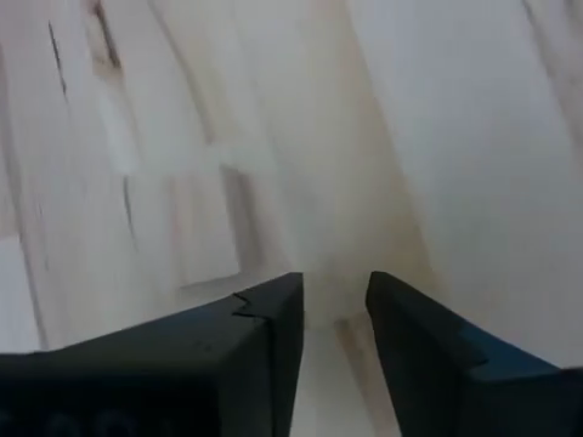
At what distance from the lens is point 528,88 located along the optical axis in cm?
10.4

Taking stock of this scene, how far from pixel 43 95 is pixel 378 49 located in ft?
0.388

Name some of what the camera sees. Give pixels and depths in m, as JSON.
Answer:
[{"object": "pale wood block", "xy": [196, 227], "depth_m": 0.124}]

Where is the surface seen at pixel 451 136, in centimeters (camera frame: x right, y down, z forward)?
(4.4, -2.3, 10.8)

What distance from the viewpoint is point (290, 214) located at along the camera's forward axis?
11.7 centimetres

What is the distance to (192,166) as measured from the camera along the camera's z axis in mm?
126

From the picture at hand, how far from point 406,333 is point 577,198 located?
0.063m

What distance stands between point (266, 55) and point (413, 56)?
44 millimetres

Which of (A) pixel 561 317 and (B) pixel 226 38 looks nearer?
(A) pixel 561 317

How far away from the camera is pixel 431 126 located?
11.0 cm

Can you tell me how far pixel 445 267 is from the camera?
0.347 ft

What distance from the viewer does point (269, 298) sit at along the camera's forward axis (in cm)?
8.6

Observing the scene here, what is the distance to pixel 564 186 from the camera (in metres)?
0.100

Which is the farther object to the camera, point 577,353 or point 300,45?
point 300,45

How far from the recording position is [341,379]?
0.361ft

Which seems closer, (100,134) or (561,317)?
(561,317)

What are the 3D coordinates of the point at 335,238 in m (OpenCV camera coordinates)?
(0.013, 0.006, 0.114)
